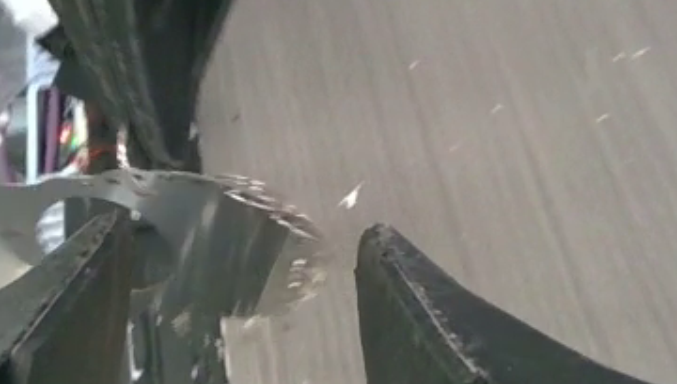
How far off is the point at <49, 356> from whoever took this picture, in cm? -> Approximately 9.0 cm.
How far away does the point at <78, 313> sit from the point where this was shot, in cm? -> Approximately 10.4 cm.
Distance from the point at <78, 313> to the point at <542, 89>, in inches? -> Approximately 21.3 in.
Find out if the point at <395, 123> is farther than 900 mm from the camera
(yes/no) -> No.
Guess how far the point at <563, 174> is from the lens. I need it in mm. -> Approximately 576 mm.
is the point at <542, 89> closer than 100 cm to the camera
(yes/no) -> Yes.
